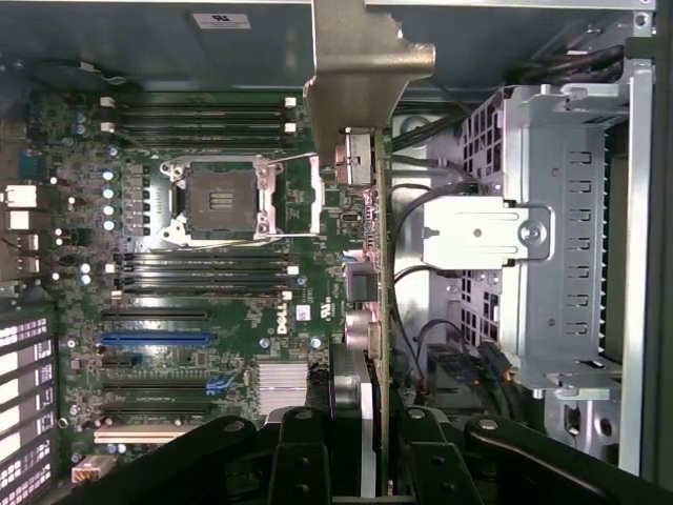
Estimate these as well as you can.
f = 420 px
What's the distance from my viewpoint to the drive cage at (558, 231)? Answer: About 27 cm
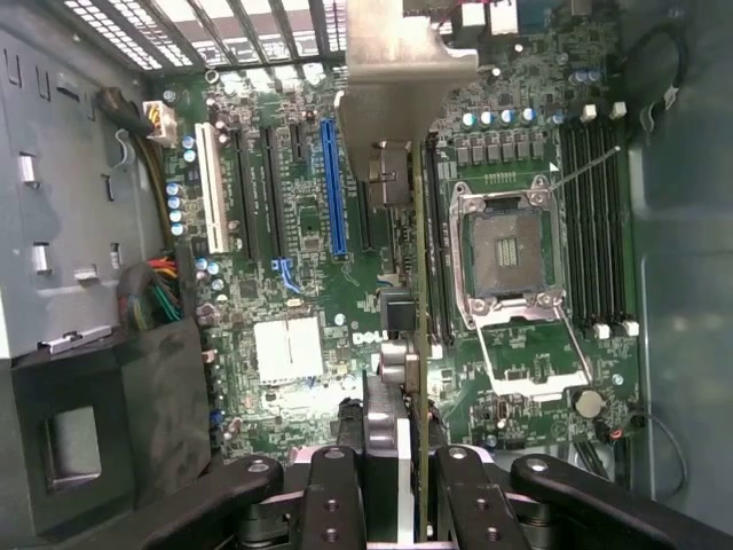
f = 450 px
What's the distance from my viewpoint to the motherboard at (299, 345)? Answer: About 31 cm
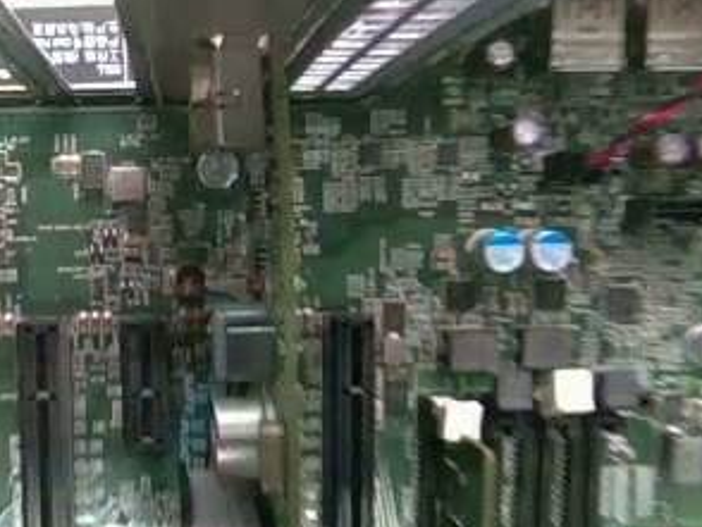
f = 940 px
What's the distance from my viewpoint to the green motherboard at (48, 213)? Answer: About 18 cm
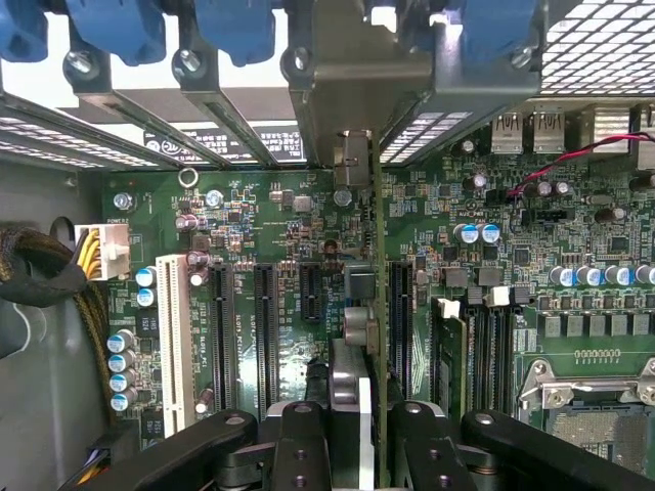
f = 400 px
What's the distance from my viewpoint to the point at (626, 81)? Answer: About 13 cm
